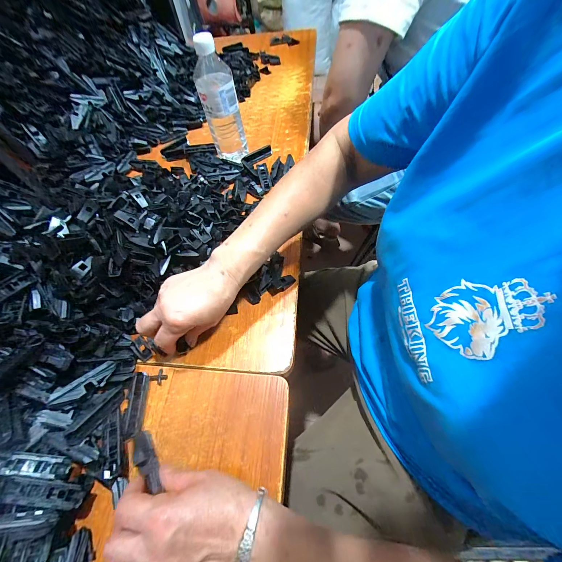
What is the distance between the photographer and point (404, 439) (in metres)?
0.300

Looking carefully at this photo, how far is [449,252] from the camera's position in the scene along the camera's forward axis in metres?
0.209

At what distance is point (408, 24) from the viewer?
434mm

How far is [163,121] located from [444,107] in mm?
687

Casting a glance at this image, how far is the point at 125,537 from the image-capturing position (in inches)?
8.70

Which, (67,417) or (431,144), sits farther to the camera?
(67,417)

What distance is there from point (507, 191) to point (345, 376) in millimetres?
814

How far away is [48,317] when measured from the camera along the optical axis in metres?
0.335

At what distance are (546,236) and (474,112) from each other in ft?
0.327

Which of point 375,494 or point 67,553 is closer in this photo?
point 67,553

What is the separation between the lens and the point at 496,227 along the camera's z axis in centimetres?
17.9

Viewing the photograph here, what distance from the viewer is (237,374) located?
1.128ft

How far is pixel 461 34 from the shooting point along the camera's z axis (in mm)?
193

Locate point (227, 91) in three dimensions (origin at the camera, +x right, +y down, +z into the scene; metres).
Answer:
(-0.097, -0.341, 0.468)

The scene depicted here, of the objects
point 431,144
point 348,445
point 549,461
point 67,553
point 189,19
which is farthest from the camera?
point 189,19

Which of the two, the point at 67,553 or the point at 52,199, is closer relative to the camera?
the point at 67,553

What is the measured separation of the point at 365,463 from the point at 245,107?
841 mm

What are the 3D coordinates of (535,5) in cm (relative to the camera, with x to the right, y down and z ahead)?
(14.4, -15.5, 14.6)

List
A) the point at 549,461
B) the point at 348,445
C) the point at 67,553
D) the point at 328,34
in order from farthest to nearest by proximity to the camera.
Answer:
1. the point at 328,34
2. the point at 348,445
3. the point at 67,553
4. the point at 549,461

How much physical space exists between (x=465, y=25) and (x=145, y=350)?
0.474m

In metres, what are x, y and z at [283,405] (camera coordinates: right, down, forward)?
(0.003, 0.154, 0.321)

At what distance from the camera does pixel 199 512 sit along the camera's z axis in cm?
22.2

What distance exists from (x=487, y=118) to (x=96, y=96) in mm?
831
